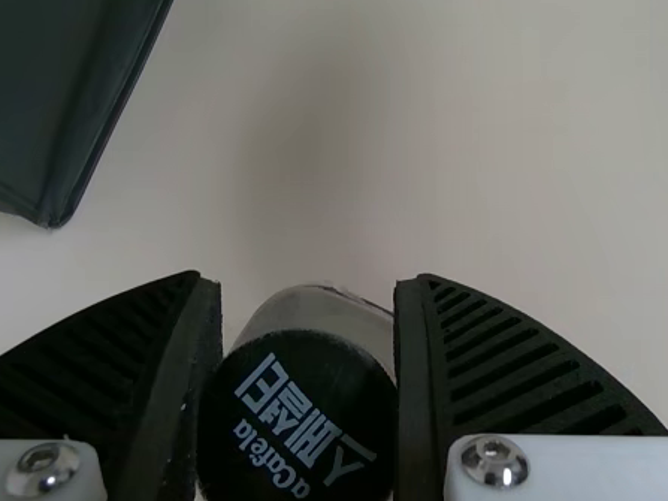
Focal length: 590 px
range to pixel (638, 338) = 25.8cm
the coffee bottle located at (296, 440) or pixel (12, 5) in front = the coffee bottle located at (296, 440)
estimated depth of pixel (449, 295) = 11.5cm
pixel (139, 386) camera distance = 9.0cm
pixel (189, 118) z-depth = 33.1cm
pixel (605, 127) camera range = 28.7cm
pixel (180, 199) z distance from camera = 31.7cm
